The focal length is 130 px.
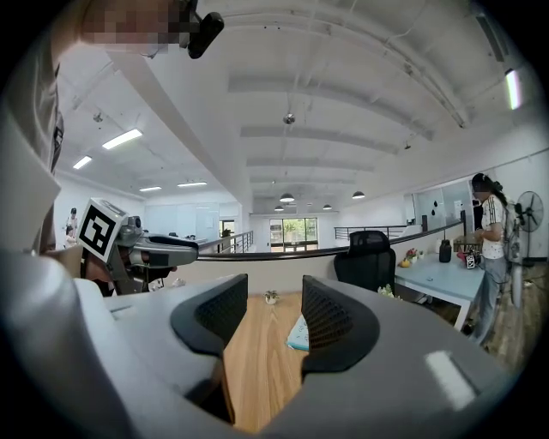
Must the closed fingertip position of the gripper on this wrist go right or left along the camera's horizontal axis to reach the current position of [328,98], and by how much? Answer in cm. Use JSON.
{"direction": "right", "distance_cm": 101.7}

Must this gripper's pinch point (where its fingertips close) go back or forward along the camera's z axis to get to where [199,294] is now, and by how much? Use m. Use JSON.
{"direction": "back", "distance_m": 0.049}

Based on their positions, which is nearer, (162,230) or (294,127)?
(294,127)

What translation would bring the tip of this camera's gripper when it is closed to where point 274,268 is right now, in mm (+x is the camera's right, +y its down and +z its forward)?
(9, 325, 746)

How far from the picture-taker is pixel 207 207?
17.057 ft

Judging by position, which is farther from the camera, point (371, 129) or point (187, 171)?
point (187, 171)

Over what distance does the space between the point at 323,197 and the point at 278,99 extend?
583.8cm

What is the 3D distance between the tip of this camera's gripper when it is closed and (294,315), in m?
0.678

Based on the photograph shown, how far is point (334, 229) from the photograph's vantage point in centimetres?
674.4

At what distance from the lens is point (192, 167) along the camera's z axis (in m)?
4.451

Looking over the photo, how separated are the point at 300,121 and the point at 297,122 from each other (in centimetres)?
9.0

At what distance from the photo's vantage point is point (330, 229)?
675.1 cm

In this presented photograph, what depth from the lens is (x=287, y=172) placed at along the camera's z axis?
540.7cm

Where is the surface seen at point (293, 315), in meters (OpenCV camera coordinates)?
(0.101, 0.533, 0.577)

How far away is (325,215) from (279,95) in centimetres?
607.7

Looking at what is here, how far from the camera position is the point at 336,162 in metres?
4.802

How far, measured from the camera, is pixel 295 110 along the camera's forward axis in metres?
2.457

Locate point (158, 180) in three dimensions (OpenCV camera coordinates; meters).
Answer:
(-5.412, -1.563, 4.726)

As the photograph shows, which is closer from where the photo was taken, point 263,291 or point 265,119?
point 263,291

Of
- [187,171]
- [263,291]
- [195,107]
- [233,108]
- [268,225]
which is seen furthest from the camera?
[268,225]

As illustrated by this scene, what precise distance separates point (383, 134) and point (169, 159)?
7.138 m

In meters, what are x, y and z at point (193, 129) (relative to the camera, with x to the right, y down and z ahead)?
(-0.840, -0.880, 1.068)

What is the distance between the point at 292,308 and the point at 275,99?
3285mm

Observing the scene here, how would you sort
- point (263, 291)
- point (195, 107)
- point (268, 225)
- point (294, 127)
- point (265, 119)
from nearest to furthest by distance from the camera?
point (263, 291)
point (195, 107)
point (265, 119)
point (294, 127)
point (268, 225)

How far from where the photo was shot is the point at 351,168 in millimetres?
4853

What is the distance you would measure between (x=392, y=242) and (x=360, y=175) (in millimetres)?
5935

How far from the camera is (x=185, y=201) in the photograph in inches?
197.53
